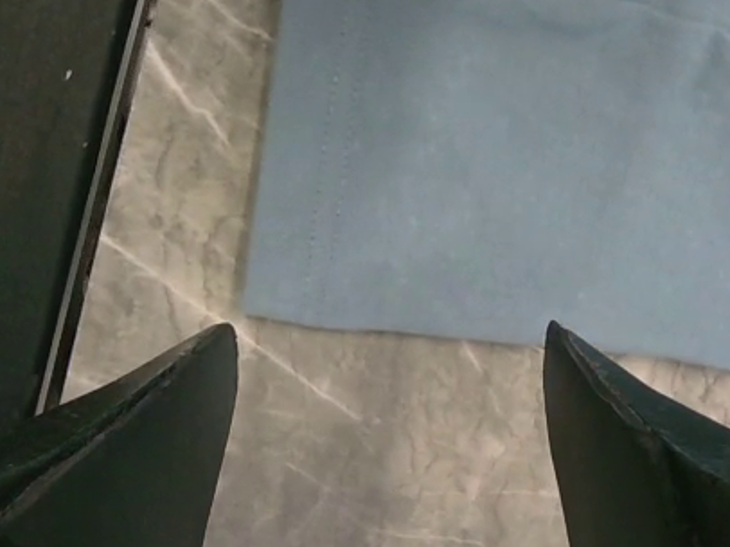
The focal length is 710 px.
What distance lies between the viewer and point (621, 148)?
8.24 inches

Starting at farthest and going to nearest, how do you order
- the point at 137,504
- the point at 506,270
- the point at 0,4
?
1. the point at 506,270
2. the point at 0,4
3. the point at 137,504

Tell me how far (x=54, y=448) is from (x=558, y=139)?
16.5 centimetres

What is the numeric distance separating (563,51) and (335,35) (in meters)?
0.07

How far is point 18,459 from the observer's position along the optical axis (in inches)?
3.25

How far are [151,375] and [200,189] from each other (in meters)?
0.10

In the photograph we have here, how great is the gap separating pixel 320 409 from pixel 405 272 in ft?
0.16

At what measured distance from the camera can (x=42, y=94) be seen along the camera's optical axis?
0.19m

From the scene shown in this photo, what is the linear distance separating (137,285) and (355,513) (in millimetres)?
97

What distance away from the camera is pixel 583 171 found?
21.0 centimetres

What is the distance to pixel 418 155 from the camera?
20.4cm

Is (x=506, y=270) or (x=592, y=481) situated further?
(x=506, y=270)

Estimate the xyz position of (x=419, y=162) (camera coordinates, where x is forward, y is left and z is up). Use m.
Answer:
(0.204, -0.016, 0.032)

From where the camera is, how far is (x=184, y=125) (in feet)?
0.65

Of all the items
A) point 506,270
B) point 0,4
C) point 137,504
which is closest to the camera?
point 137,504

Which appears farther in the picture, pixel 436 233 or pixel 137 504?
pixel 436 233

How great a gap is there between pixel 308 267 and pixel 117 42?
79 mm

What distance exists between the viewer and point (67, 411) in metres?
0.10

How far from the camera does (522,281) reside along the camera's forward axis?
0.707 feet

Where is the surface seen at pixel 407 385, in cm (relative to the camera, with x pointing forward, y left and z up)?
(21.9, -1.3, -3.5)

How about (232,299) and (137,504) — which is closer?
(137,504)

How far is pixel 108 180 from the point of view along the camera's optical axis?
19.8 centimetres

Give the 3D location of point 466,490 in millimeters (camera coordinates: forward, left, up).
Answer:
(228, -33, -70)
